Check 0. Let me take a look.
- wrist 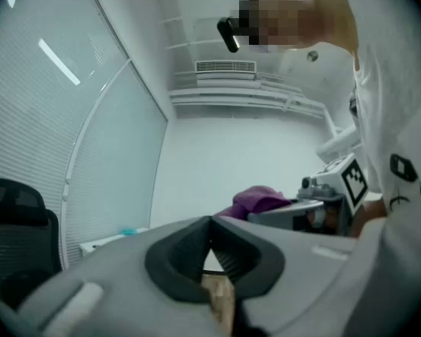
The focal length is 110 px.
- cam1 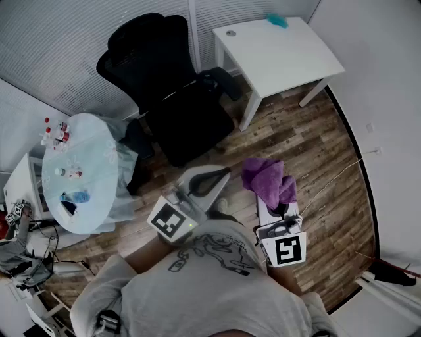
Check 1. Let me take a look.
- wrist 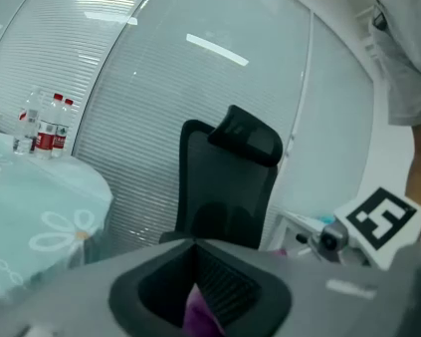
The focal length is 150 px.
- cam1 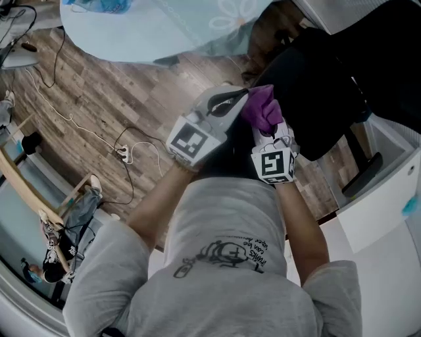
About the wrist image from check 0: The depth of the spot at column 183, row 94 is 1.5m.
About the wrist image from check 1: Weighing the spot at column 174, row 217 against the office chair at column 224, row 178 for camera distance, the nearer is the office chair at column 224, row 178.
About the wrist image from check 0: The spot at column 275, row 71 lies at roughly 1.3m from the camera.
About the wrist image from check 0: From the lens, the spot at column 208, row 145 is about 1.7m away.
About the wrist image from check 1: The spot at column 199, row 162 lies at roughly 0.5m from the camera.
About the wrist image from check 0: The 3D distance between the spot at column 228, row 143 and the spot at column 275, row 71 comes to 1.4m.
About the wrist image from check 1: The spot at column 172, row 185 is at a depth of 0.7m.
